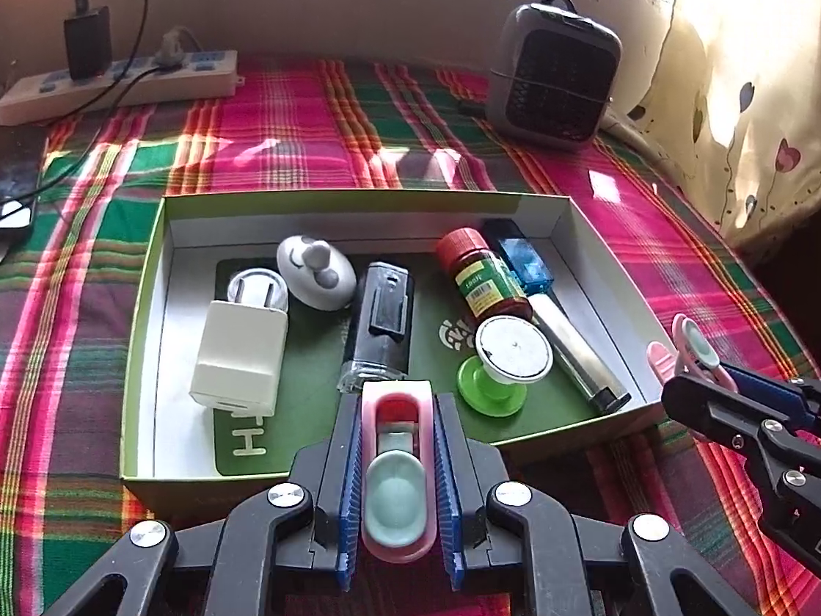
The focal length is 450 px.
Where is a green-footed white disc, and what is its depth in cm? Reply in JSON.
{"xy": [504, 365], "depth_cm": 17.4}
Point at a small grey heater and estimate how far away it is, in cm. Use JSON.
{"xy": [554, 74], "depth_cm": 35.7}
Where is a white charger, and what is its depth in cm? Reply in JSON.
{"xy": [240, 353], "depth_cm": 16.5}
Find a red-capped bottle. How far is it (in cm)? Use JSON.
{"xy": [484, 279], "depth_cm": 21.1}
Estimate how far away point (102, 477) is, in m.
0.140
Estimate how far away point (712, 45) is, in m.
0.432
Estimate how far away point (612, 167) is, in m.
0.426
